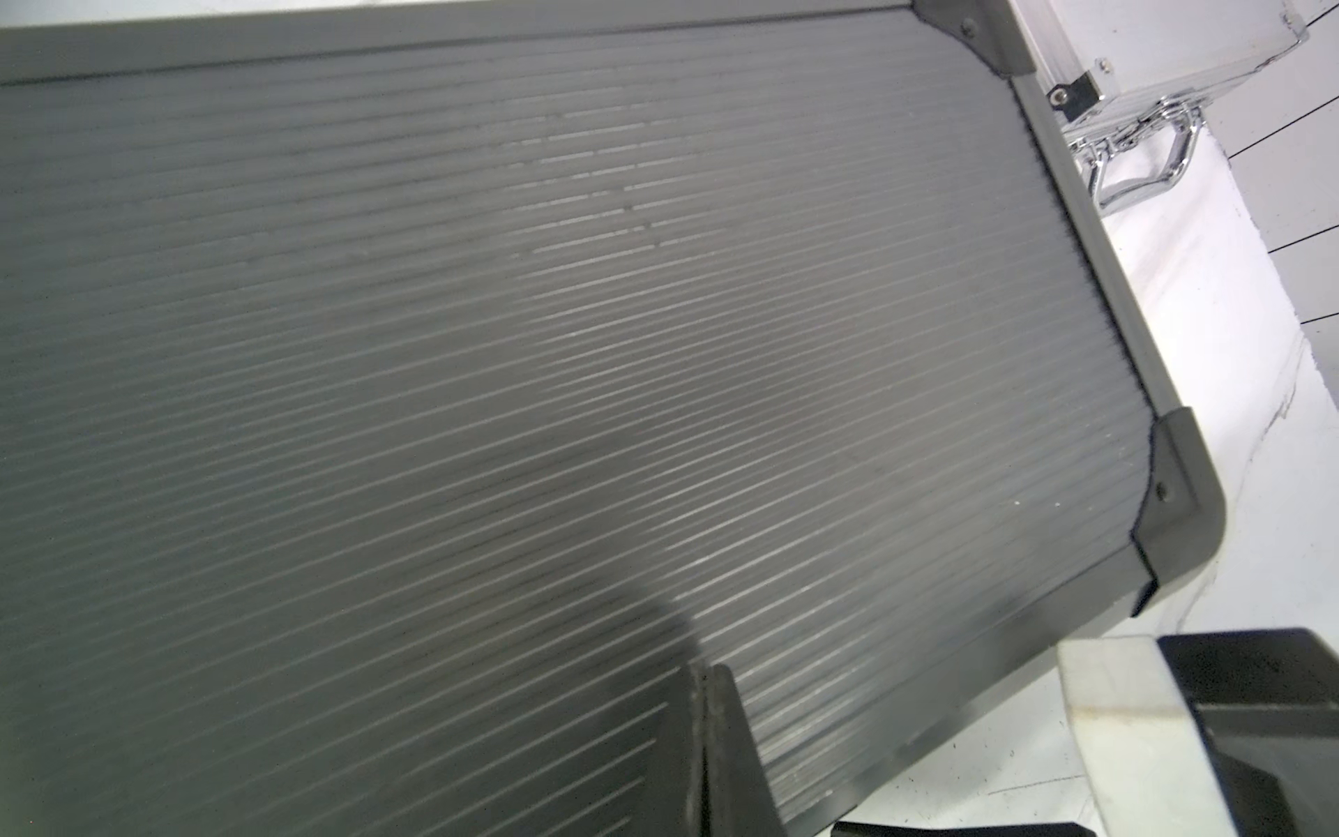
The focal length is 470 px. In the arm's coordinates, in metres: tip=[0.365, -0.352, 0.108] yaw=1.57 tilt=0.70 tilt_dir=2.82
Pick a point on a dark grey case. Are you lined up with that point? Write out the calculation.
Dark grey case: at (565, 347)
Spot straight below the gripper: (682, 681)
Offset right in the picture ≈ -0.026 m
Offset up in the picture ≈ 0.065 m
Picture right, in the arm's axes = (cos(yaw), sin(yaw)) = (cos(1.57), sin(1.57)) = (0.001, 1.000)
Picture up, in the arm's axes = (-sin(yaw), cos(yaw)) = (-1.000, 0.001)
Move = offset right × picture right + offset up × picture up = -0.026 × (0.001, 1.000) + 0.065 × (-1.000, 0.001) = (-0.065, -0.026) m
Goal = tip + move = (0.365, -0.352) + (-0.065, -0.026) = (0.300, -0.378) m
Distance to move = √((-0.065)² + (-0.026)²) = 0.070 m
Lined up (within 0.02 m)? 0.070 ≥ 0.02, so no
